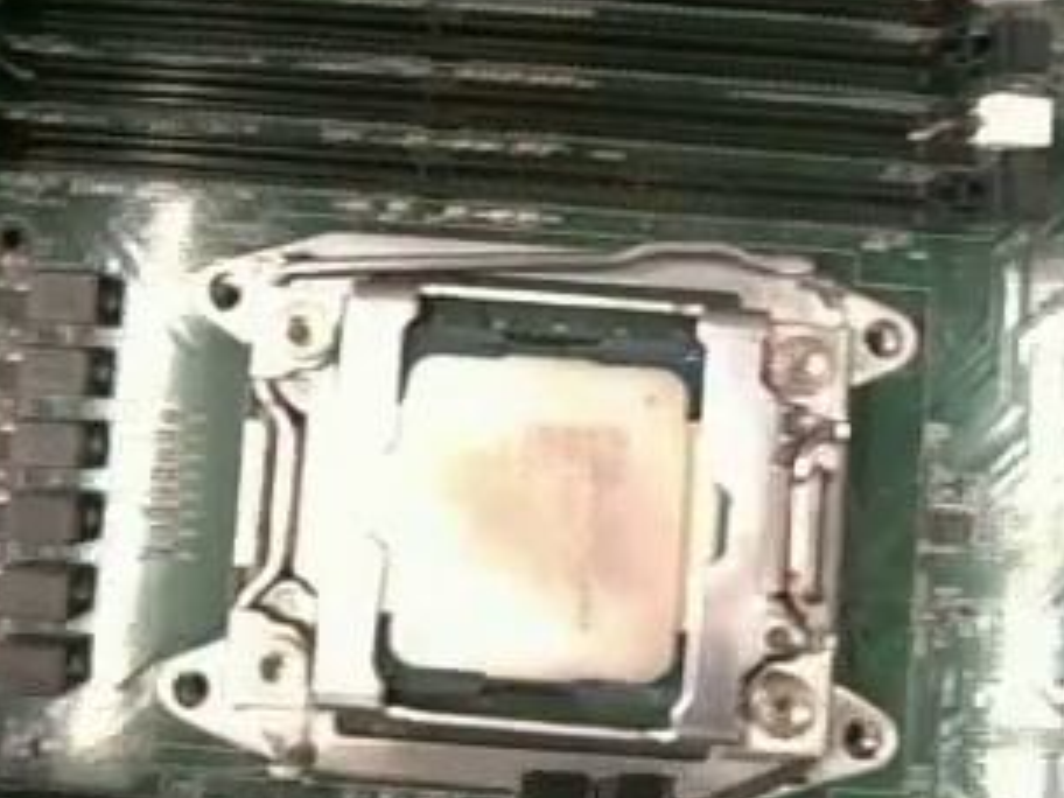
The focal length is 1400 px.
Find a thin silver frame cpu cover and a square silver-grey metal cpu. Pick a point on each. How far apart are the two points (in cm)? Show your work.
Thin silver frame cpu cover: pixel (313, 502), depth ≈ 19.2 cm
Square silver-grey metal cpu: pixel (533, 516), depth ≈ 18.9 cm
Offset in the image plane ≈ 3.0 cm
Depth offset = 19.2 - 18.9 = 0.3 cm
Straight-line distance = sqrt(offset in the image plane^2 + depth offset^2) = sqrt(3.0^2 + 0.3^2) = 3.0 cm
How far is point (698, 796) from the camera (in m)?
0.191
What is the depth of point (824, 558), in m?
0.191
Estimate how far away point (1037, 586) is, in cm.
19.5
